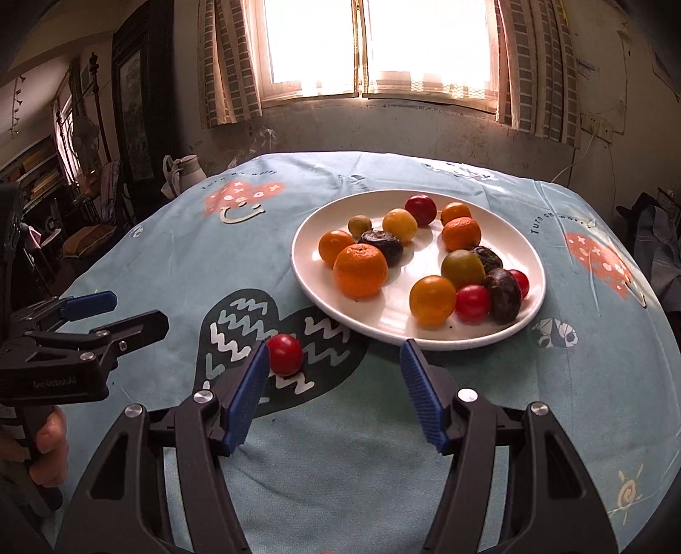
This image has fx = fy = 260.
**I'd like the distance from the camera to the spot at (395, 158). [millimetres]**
530 millimetres

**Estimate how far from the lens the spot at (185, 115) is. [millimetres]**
1142 millimetres

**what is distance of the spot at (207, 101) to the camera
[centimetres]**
83.9 centimetres

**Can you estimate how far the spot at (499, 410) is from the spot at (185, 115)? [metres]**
1.759 metres

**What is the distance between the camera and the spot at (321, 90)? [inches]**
34.9 inches

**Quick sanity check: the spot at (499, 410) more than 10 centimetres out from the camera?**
nope

